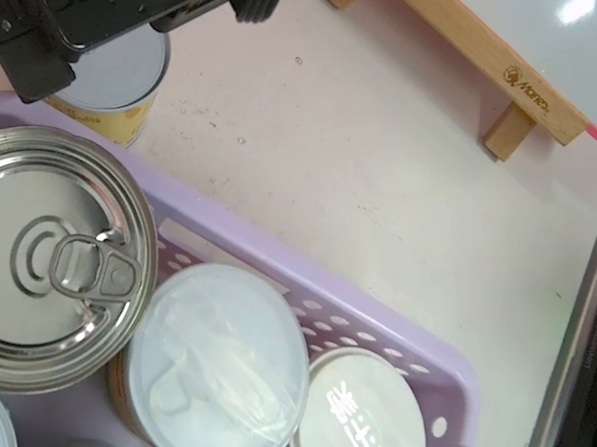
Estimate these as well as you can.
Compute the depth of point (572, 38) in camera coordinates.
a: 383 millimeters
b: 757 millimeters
a
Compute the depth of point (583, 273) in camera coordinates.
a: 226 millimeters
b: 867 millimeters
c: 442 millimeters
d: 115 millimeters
c
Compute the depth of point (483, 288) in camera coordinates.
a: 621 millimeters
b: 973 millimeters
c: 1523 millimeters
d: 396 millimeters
d
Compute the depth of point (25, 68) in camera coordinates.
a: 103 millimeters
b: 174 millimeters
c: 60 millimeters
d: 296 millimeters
b
